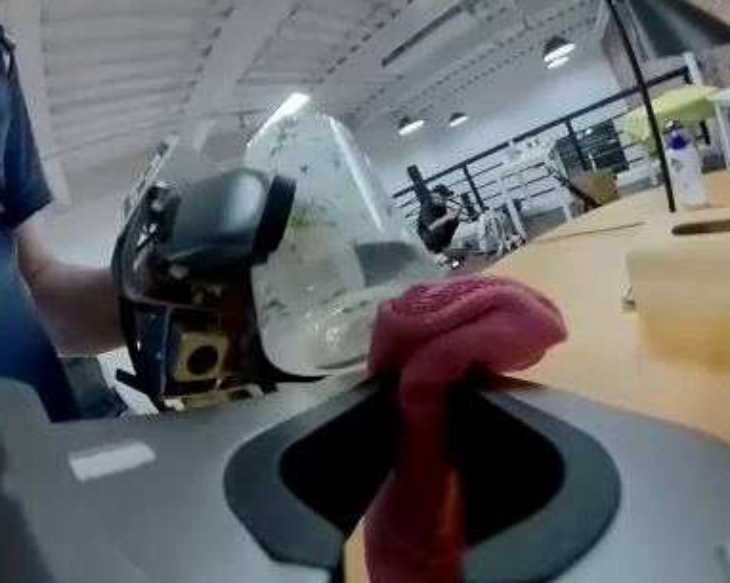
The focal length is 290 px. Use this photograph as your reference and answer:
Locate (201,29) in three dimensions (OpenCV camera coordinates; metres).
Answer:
(-1.432, -1.927, 1.631)

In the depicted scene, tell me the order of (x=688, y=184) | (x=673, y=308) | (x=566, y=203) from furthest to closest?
1. (x=566, y=203)
2. (x=688, y=184)
3. (x=673, y=308)

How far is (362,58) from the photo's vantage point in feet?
9.77

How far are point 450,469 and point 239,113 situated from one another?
4.36 m

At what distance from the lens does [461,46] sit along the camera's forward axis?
9.804 ft

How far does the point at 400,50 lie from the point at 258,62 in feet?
6.20

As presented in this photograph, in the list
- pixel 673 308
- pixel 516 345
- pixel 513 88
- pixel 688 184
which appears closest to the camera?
pixel 516 345

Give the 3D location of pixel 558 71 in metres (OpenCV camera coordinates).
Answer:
(2.892, -3.346, 2.944)

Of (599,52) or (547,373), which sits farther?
(599,52)

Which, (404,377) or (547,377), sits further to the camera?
(547,377)

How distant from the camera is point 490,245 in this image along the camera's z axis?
8.462 feet

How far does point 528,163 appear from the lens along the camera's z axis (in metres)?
2.11

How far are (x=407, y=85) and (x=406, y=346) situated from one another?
16.602 ft

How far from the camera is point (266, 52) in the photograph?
232.4 centimetres

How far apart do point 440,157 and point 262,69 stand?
286.7 cm

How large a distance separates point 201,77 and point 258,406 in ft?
10.85

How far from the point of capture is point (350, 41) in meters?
2.60

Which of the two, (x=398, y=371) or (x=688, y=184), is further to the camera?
(x=688, y=184)

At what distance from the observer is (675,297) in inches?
8.59

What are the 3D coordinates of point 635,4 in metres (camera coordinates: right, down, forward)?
(0.314, -0.340, 0.139)

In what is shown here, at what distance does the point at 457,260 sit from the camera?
286.0 centimetres

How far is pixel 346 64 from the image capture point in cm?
302.0

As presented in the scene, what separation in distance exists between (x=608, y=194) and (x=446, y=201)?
1.76m
